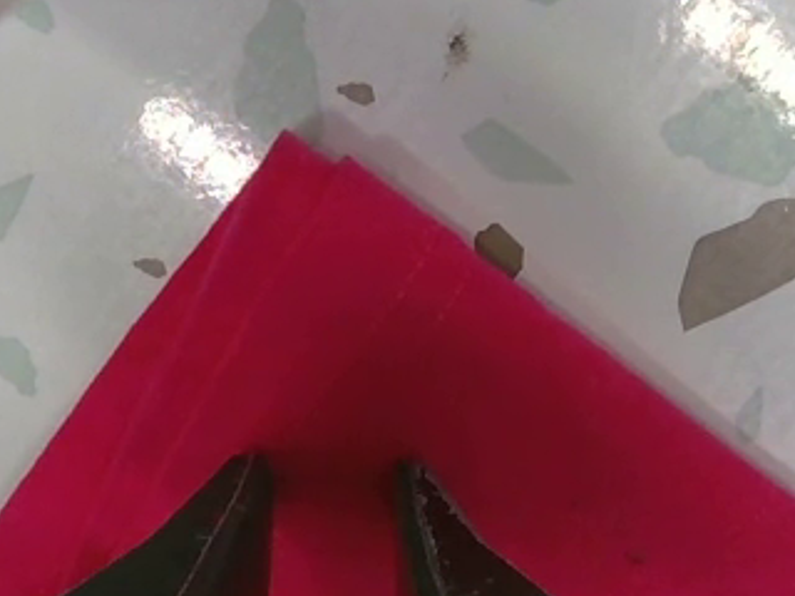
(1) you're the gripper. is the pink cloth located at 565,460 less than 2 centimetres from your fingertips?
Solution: no
